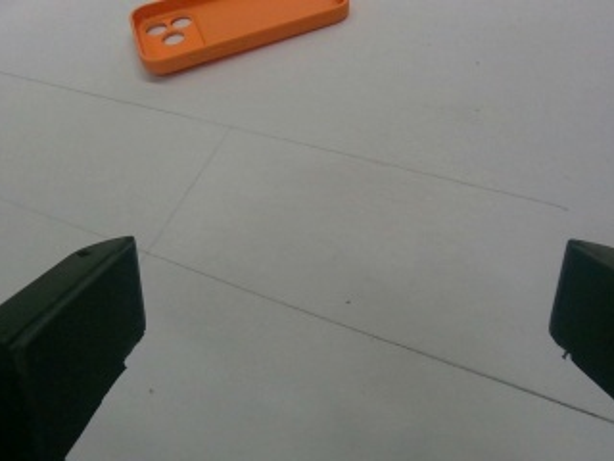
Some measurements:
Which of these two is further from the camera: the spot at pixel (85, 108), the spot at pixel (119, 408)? the spot at pixel (85, 108)
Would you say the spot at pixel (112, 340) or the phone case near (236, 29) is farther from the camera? the phone case near (236, 29)
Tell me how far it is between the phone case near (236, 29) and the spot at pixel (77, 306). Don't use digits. twenty-nine centimetres
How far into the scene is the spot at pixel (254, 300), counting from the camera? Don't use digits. twenty centimetres
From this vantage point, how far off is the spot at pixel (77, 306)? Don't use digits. seven centimetres
